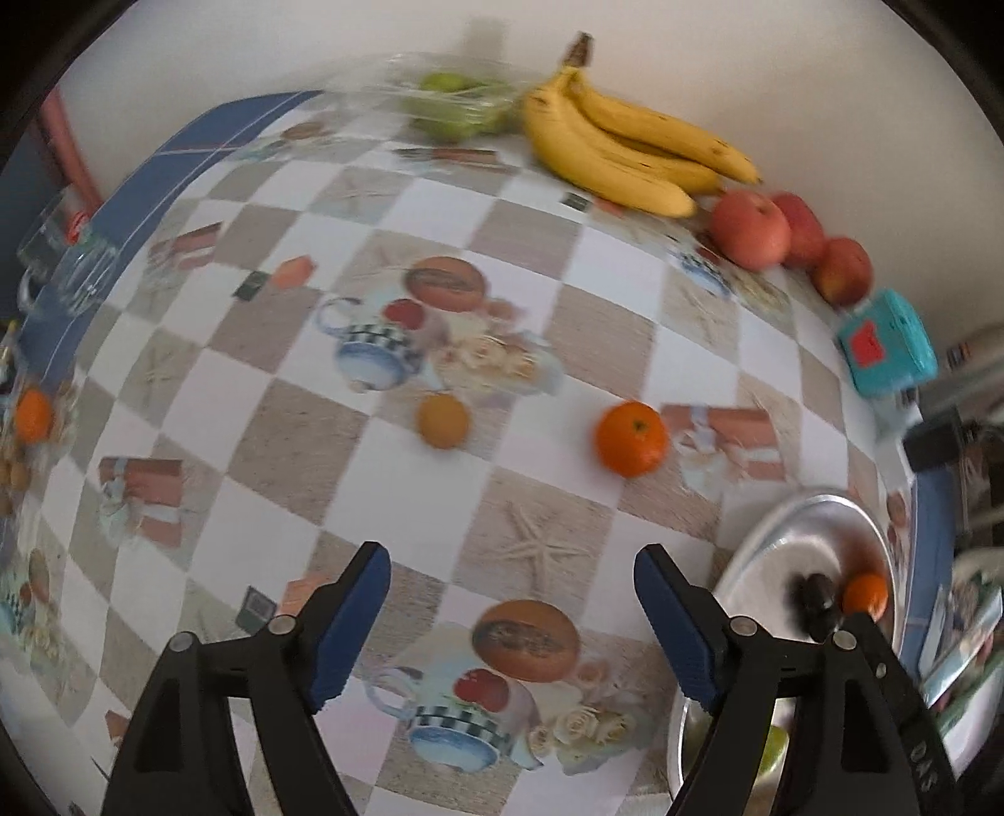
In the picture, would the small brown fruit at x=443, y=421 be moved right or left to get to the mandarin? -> right
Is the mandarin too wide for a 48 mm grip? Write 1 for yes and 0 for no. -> 0
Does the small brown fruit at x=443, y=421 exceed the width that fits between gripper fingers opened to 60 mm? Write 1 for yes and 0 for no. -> 0
